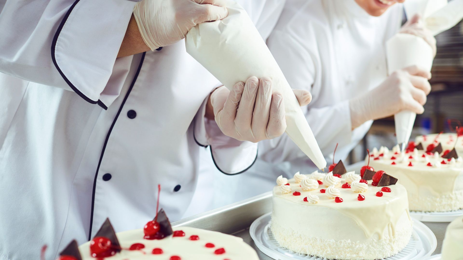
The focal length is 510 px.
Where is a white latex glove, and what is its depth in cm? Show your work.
Pixel: (252, 110)
Edges: (214, 112), (311, 100)
Size in the image = sqrt((311 - 214)^2 + (112 - 100)^2) = 98 px
True size: about 14.7 cm
Depth = focal length * true size / size in the image = 510 * 14.7 / 98 = 76.5 cm
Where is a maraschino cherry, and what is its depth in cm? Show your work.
Pixel: (154, 223)
Edges: (148, 238), (160, 184)
Size in the image = sqrt((160 - 148)^2 + (238 - 184)^2) = 55 px
True size: about 7.4 cm
Depth = focal length * true size / size in the image = 510 * 7.4 / 55 = 68.6 cm
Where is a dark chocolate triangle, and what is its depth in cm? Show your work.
Pixel: (109, 234)
Edges: (103, 223), (120, 251)
Size in the image = sqrt((120 - 103)^2 + (251 - 223)^2) = 33 px
True size: about 4.1 cm
Depth = focal length * true size / size in the image = 510 * 4.1 / 33 = 63.4 cm
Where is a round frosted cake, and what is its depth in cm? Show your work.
Pixel: (340, 215)
Edges: (273, 210), (411, 222)
Size in the image = sqrt((411 - 273)^2 + (222 - 210)^2) = 139 px
True size: about 21.1 cm
Depth = focal length * true size / size in the image = 510 * 21.1 / 139 = 77.4 cm
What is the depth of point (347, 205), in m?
0.754
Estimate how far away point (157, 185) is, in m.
0.924
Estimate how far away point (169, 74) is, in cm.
85.2
